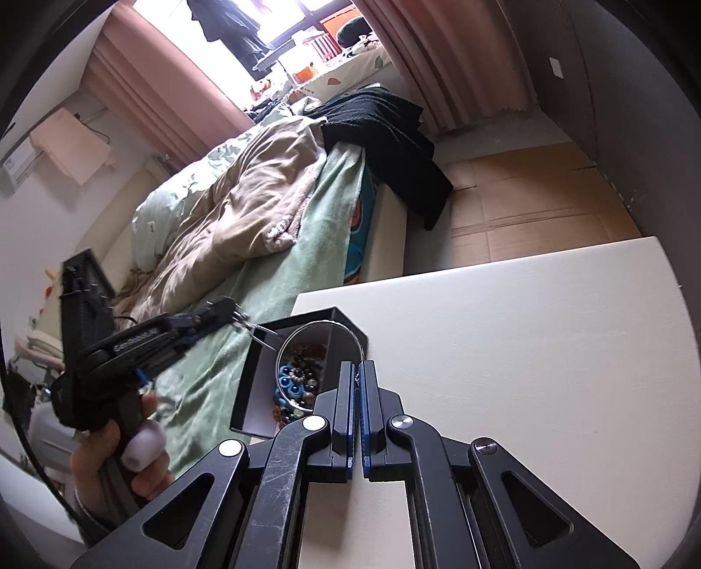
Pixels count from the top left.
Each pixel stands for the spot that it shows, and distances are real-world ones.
How far is the spot at 214,336 located from the spot at 264,208?
Answer:
Roughly 27.6cm.
Can you tell me which is farther away, the spot at 173,304 or the spot at 214,336?
Answer:
The spot at 173,304.
How far is the spot at 316,376 away from the spot at 338,245?
Answer:
Roughly 30.6cm.
Of the two, the spot at 395,205 and the spot at 338,245, which is closest to the camera?
Answer:
The spot at 338,245.
Measure how far the spot at 395,205 and the spot at 173,304 are from each other.
Answer:
Roughly 71.6cm.
What depth does the camera see the spot at 400,338 at?
Answer:
Roughly 24.3cm.
Estimate the camera's range to the spot at 264,208.
Answer:
Roughly 51.6cm.
